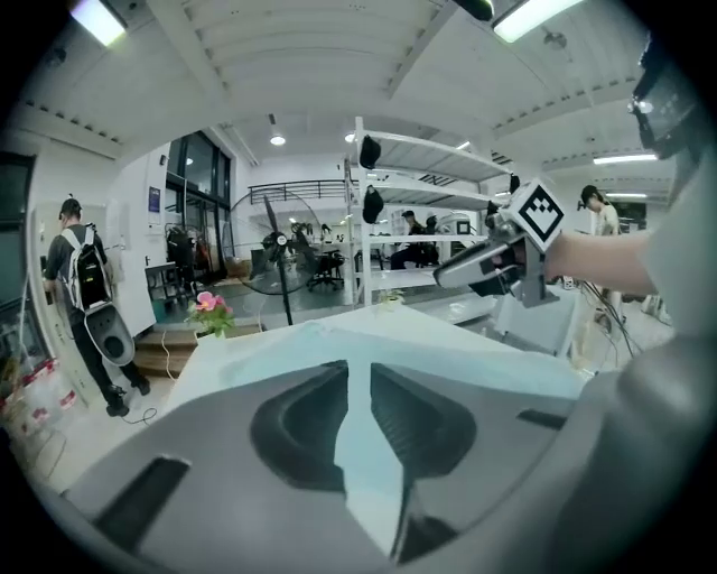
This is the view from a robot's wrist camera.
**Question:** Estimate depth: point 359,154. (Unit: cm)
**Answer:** 106.2 centimeters.

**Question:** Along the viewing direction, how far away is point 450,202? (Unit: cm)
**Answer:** 165.1 centimeters.

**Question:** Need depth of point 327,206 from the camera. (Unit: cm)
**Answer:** 628.3 centimeters.

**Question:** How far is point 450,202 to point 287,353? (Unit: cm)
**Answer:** 206.5 centimeters.

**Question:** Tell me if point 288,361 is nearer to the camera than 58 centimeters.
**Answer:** Yes.

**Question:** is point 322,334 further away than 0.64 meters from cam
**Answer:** No.

